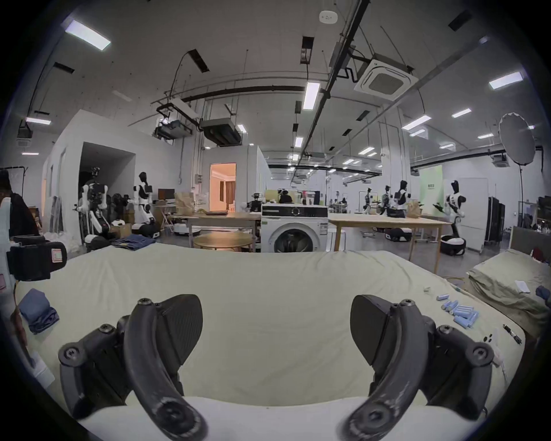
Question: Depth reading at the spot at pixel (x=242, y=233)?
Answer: 7.2 ft

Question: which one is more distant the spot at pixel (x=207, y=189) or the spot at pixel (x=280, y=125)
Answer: the spot at pixel (x=280, y=125)

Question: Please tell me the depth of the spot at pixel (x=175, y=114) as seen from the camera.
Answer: 14.0 ft

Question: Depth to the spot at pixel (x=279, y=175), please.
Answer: 26.8 ft

